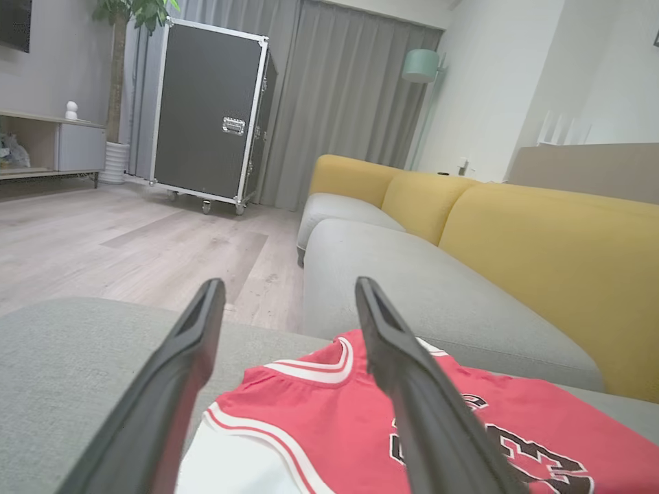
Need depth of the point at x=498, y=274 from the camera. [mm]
1191 millimetres, roughly.
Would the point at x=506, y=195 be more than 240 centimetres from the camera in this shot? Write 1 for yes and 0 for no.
0
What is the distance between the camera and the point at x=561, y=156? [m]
1.550 metres or so.
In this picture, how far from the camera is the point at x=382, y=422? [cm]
That's 29.5 centimetres.
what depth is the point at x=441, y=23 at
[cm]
Somewhere near 334.8 centimetres.
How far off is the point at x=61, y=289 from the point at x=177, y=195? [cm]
~206.1 centimetres
